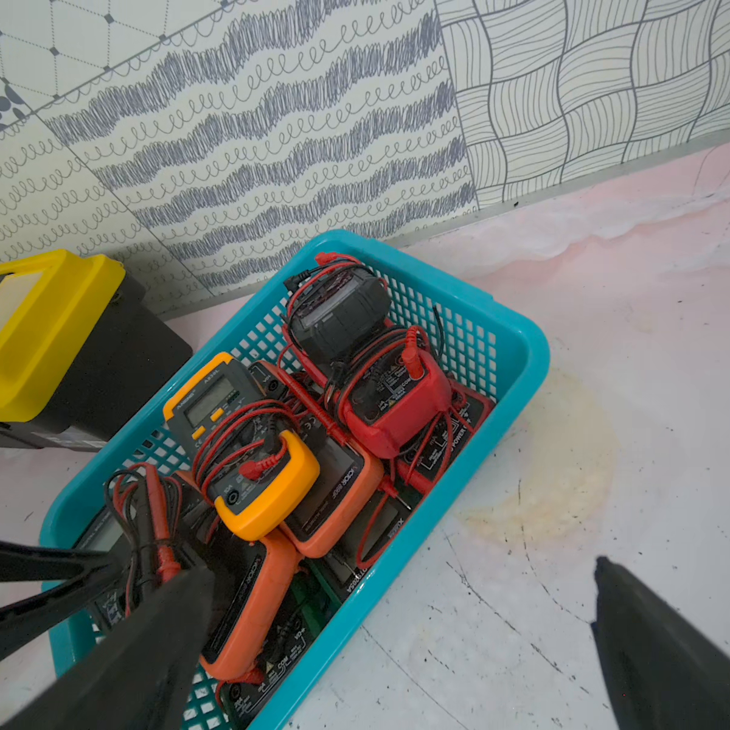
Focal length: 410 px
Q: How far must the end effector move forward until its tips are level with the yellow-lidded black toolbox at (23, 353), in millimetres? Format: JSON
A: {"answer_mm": 264}
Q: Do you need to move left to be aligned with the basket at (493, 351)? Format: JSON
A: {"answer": false}
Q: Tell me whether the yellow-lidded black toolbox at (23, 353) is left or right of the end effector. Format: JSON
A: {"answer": "left"}
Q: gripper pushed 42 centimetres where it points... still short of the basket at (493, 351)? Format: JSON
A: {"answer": false}
